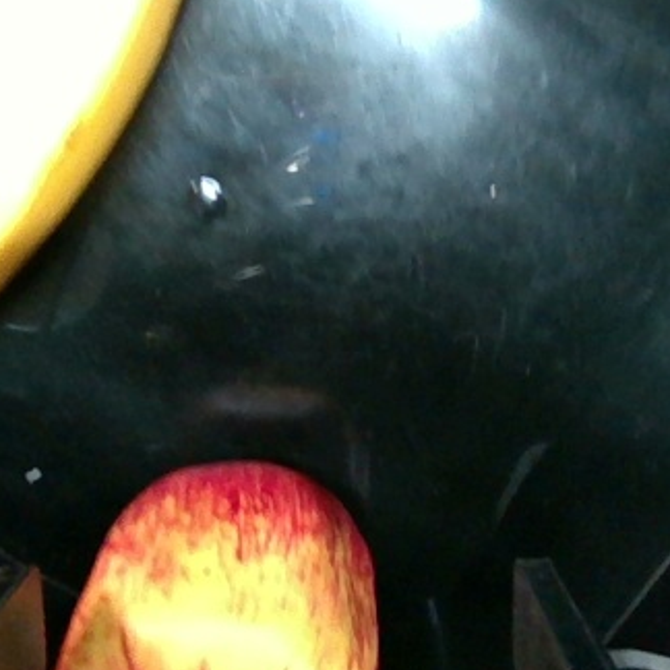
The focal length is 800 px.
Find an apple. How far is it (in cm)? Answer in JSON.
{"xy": [224, 629], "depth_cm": 14.8}
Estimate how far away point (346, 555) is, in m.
0.178
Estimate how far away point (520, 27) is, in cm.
18.5
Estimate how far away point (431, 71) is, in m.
0.187
